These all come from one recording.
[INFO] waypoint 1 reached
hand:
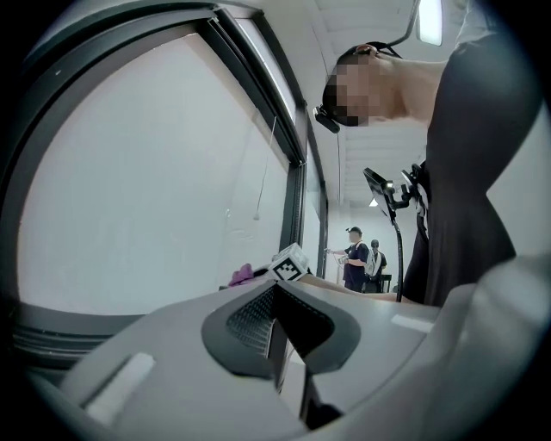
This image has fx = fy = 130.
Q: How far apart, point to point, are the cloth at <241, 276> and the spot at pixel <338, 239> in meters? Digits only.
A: 4.21
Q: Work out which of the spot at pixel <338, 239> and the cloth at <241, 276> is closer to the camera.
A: cloth at <241, 276>
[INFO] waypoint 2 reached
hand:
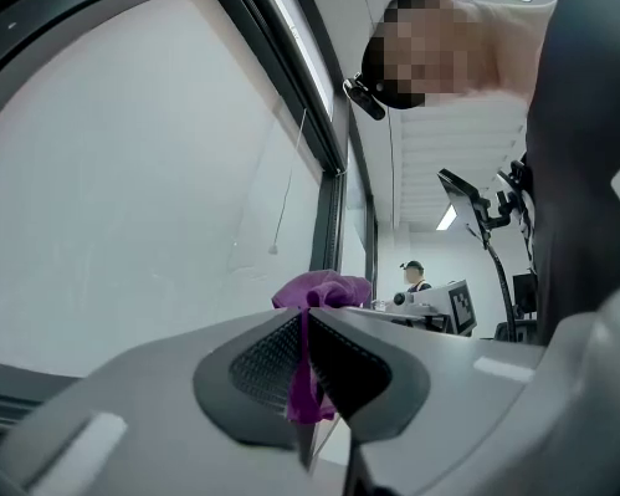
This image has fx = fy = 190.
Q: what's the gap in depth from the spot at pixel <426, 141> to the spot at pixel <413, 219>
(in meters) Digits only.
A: 2.14
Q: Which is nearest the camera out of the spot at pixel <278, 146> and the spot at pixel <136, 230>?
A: spot at pixel <136, 230>
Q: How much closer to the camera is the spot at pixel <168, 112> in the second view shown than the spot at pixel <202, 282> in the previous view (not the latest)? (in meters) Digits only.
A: 0.09
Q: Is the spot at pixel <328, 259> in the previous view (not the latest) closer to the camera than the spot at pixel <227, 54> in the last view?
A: no
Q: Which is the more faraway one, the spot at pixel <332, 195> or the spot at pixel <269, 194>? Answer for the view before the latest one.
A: spot at pixel <332, 195>
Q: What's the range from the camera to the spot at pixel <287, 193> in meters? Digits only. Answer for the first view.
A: 0.83
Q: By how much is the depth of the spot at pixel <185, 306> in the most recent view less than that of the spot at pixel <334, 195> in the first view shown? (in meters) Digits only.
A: 3.43
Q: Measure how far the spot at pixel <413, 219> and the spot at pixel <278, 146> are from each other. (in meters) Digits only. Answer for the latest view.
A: 4.30
